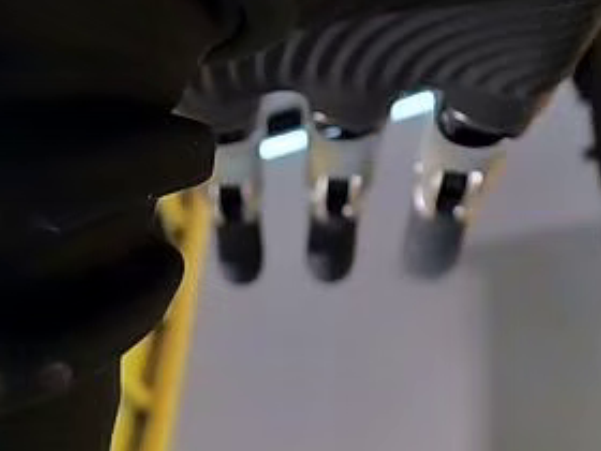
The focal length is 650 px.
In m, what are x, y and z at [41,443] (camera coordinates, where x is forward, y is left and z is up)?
(0.069, 0.029, -0.024)

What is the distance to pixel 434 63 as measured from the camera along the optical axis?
0.350ft

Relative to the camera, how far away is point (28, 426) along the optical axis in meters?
0.066

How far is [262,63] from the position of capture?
10.5 centimetres

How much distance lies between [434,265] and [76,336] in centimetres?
14.5

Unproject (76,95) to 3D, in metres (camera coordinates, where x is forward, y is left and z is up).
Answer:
(0.058, 0.019, 0.011)

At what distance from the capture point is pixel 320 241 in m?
0.198

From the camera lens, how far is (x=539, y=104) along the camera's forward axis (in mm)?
123

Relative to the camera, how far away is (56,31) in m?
0.053

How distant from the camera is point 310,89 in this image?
0.113m

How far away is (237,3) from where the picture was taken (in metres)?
0.072

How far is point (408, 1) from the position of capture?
0.094 meters

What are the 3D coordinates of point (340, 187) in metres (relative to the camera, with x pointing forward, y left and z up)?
(0.187, -0.011, 0.010)
